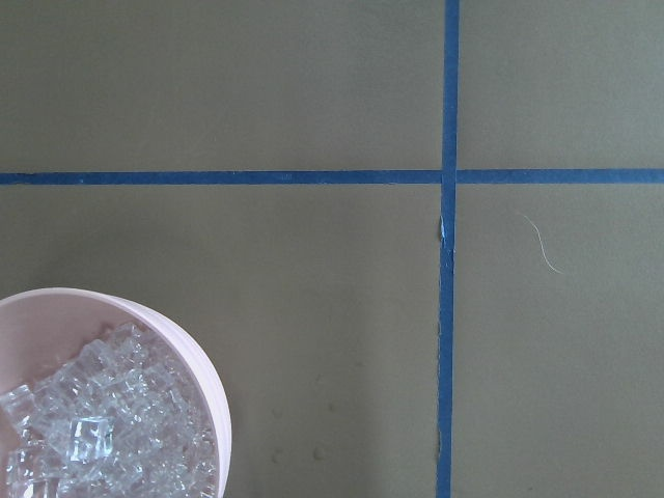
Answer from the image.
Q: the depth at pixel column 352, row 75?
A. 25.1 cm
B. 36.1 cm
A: B
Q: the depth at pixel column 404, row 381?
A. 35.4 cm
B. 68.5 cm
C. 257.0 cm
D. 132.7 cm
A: A
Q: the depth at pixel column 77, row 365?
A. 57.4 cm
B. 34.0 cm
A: B
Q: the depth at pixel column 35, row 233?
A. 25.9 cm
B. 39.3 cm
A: B
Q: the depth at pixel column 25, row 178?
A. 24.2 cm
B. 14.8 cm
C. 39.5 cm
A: C
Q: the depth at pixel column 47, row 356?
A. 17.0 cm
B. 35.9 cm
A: B
